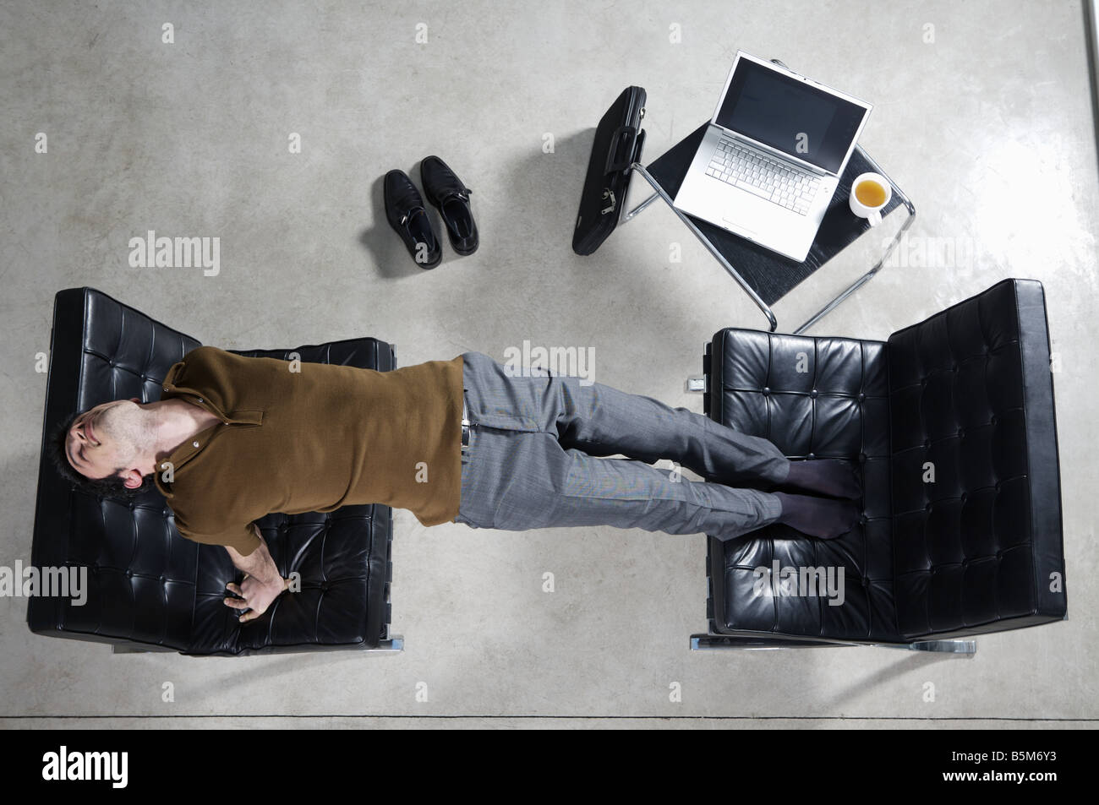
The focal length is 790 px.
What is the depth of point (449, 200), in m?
2.805
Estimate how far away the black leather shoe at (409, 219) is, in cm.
279.5
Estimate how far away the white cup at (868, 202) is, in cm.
228.5
